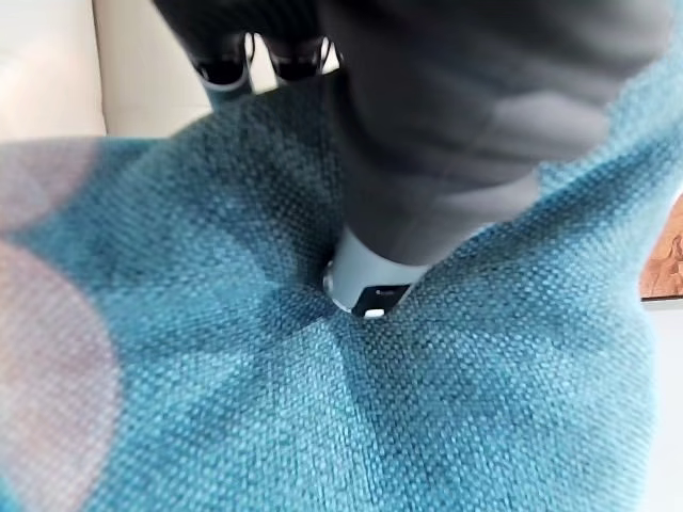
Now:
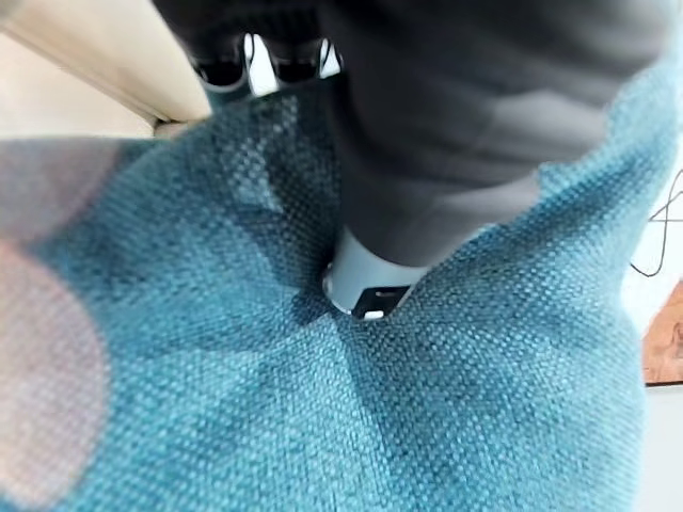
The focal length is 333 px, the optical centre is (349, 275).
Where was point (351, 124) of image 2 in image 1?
on the gripper
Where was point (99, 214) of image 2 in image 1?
moved
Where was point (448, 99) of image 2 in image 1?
on the gripper
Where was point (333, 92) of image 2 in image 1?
on the gripper
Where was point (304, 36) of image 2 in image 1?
on the gripper
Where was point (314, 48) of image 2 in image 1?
on the gripper
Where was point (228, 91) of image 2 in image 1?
on the gripper
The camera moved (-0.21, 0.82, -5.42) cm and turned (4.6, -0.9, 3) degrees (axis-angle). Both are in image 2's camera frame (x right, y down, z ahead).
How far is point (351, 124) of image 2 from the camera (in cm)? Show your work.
Same point in image 1: it moves with the camera, so can't triangulate
Estimated depth ≈ 6.2 cm
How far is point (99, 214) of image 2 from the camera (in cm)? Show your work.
Same point in image 1: it moved, so can't triangulate
Estimated depth ≈ 8.4 cm
